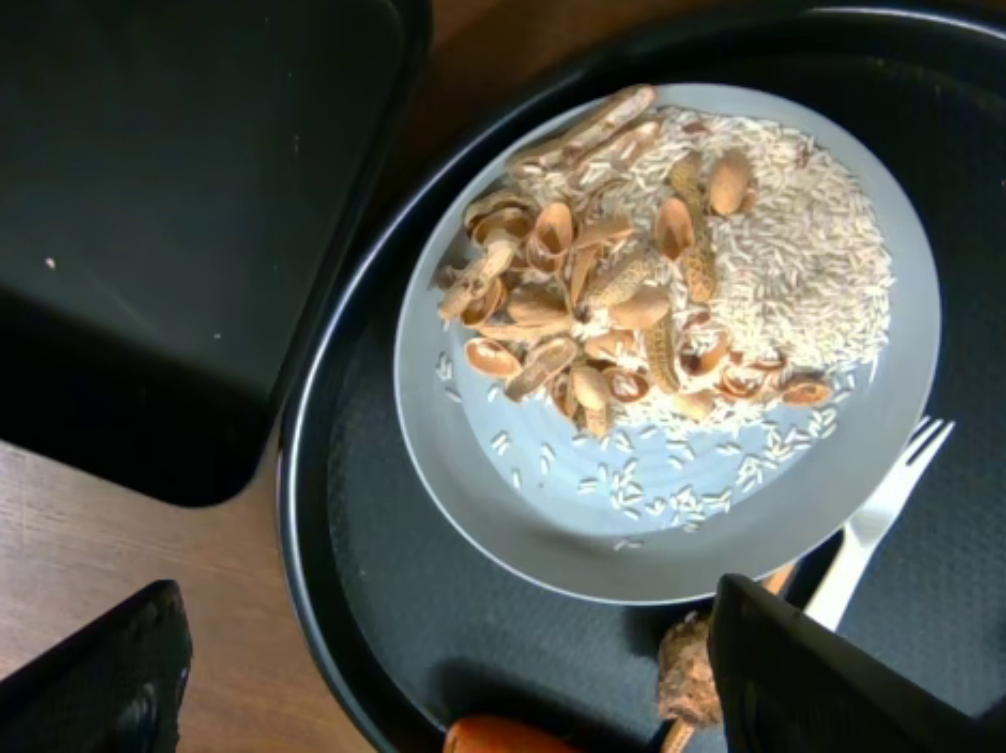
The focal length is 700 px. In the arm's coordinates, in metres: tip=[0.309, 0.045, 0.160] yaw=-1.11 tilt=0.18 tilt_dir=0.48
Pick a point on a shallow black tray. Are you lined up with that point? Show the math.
Shallow black tray: at (994, 114)
Going straight down, the gripper lands at: (452, 342)
Offset right in the image ~ 0.183 m
Offset up in the image ~ 0.081 m
Image right, in the arm's axes = (cos(yaw), sin(yaw)) = (cos(-1.11), sin(-1.11)) = (0.445, -0.896)
Image up, in the arm's axes = (-sin(yaw), cos(yaw)) = (0.896, 0.445)
Move = offset right * image right + offset up * image up = 0.183 * (0.445, -0.896) + 0.081 * (0.896, 0.445) = (0.154, -0.128) m
New position = tip + move = (0.309, 0.045) + (0.154, -0.128) = (0.463, -0.083) m
Distance to move = sqrt(0.154**2 + (-0.128)**2) = 0.200 m
Lined up (within 0.02 m)? 0.200 >= 0.02, so no
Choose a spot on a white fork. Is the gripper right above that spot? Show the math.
White fork: at (870, 525)
Going straight down, the gripper lands at: (452, 342)
Offset right in the image ~ 0.165 m
Offset up in the image ~ -0.072 m
Image right, in the arm's axes = (cos(yaw), sin(yaw)) = (cos(-1.11), sin(-1.11)) = (0.445, -0.896)
Image up, in the arm's axes = (-sin(yaw), cos(yaw)) = (0.896, 0.445)
Move = offset right * image right + offset up * image up = 0.165 * (0.445, -0.896) + (-0.072) * (0.896, 0.445) = (0.009, -0.180) m
New position = tip + move = (0.309, 0.045) + (0.009, -0.180) = (0.318, -0.135) m
Distance to move = sqrt(0.009**2 + (-0.180)**2) = 0.180 m
Lined up (within 0.02 m)? 0.180 >= 0.02, so no
